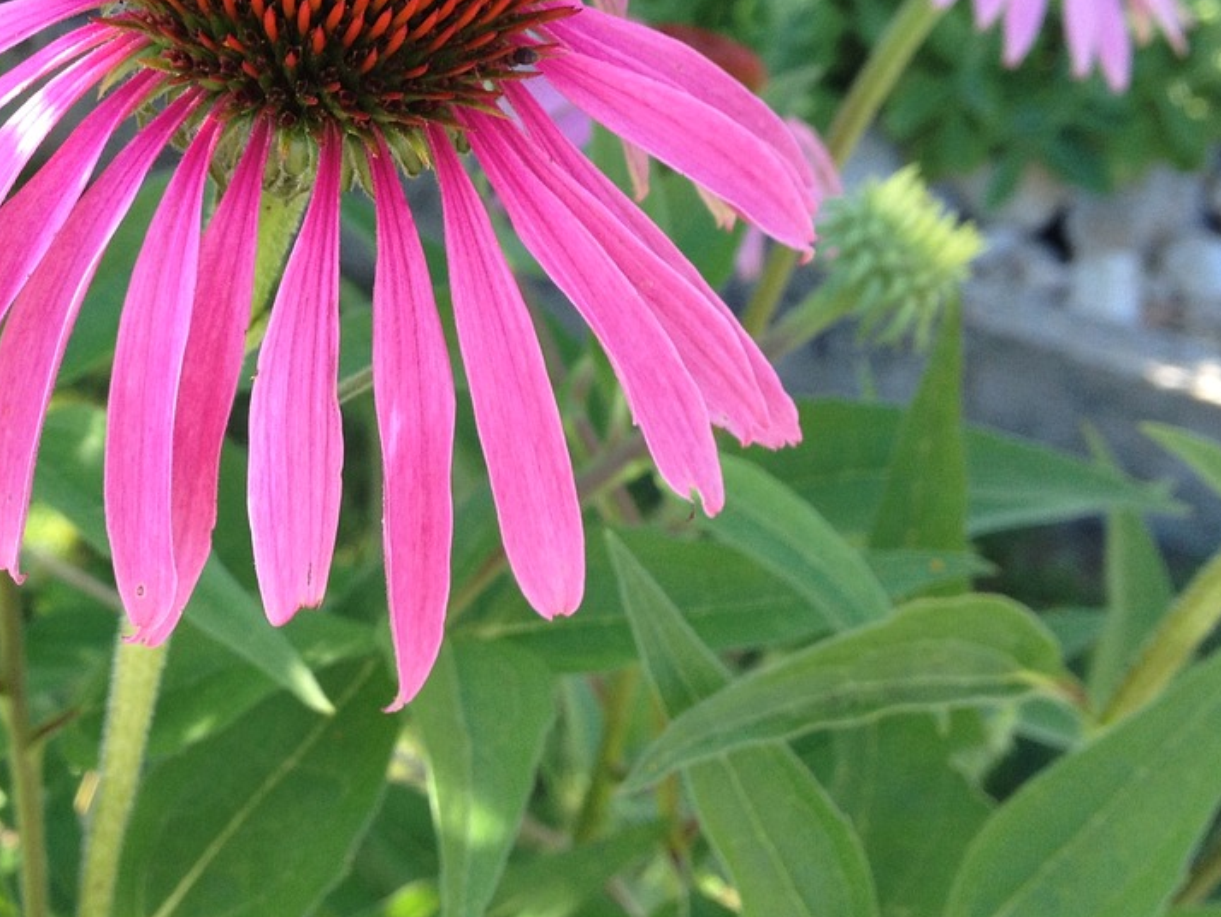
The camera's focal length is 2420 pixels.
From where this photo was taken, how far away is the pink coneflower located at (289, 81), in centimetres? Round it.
The pink coneflower located at (289, 81) appears at a camera distance of 19cm.
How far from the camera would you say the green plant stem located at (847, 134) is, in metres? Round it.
Along the camera's viewing axis, the green plant stem located at (847, 134) is 0.31m out.
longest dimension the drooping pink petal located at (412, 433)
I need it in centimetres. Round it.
Tip to tip, the drooping pink petal located at (412, 433) measures about 4cm.
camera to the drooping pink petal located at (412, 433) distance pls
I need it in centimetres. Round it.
The drooping pink petal located at (412, 433) appears at a camera distance of 18cm.
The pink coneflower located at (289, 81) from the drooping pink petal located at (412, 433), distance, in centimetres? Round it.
Between the pink coneflower located at (289, 81) and the drooping pink petal located at (412, 433), the distance is 3cm.
